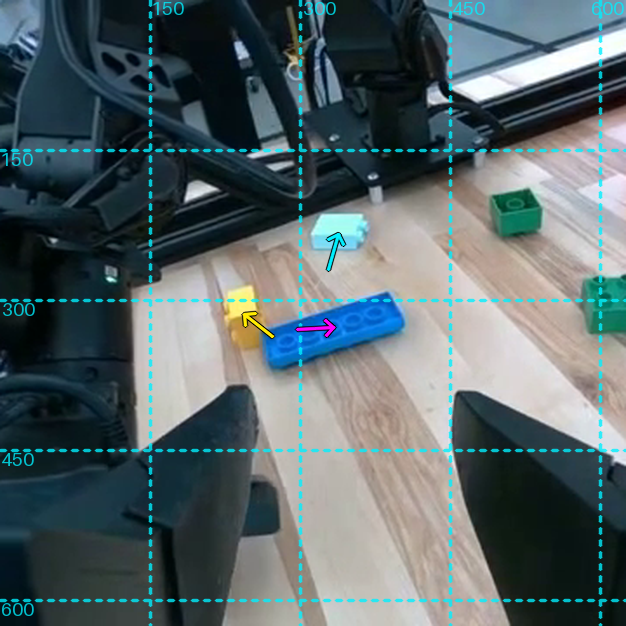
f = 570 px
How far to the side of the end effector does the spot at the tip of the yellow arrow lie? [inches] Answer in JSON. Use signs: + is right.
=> {"right_in": -2.0}
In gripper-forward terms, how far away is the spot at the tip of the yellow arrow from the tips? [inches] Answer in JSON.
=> {"value_in": 10.8}
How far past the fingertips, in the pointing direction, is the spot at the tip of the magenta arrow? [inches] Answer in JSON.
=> {"value_in": 10.8}
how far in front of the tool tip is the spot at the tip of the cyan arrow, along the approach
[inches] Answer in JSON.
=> {"value_in": 14.7}
